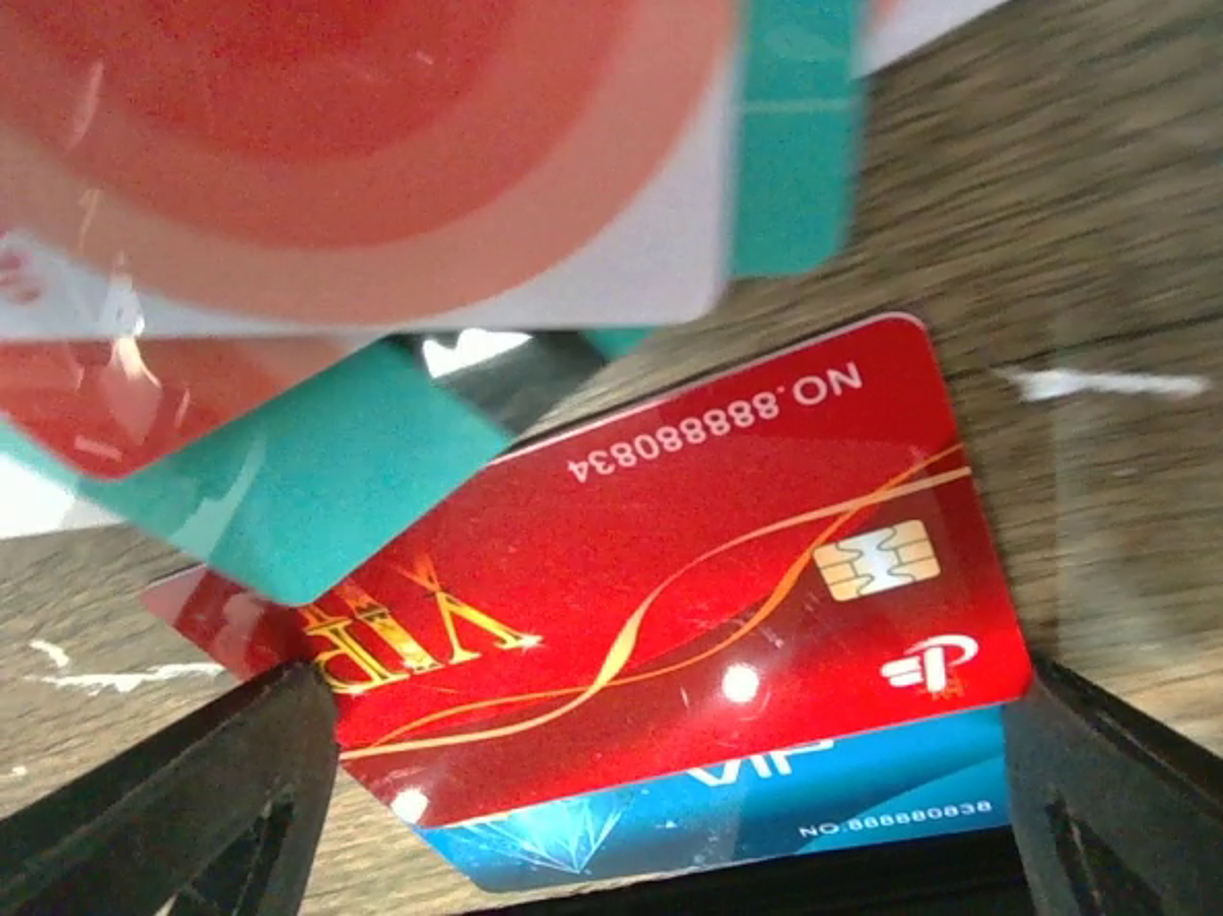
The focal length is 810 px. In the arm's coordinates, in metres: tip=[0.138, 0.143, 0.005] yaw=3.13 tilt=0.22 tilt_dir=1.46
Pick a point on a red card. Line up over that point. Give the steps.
Red card: at (745, 564)
Where the gripper would land: (669, 711)
Gap right in the picture: about 0.007 m
Gap up in the picture: about 0.025 m
Picture right, in the arm's axes = (cos(yaw), sin(yaw)) = (cos(3.13), sin(3.13)) = (-1.000, 0.012)
Picture up, in the arm's axes = (-sin(yaw), cos(yaw)) = (-0.012, -1.000)
Move = gap right * picture right + gap up * picture up = 0.007 * (-1.000, 0.012) + 0.025 * (-0.012, -1.000) = (-0.007, -0.025) m
New position = tip + move = (0.138, 0.143) + (-0.007, -0.025) = (0.131, 0.118) m
Length of the move = sqrt((-0.007)^2 + (-0.025)^2) = 0.026 m
Already lined up (within 0.02 m)? 0.026 >= 0.02, so no
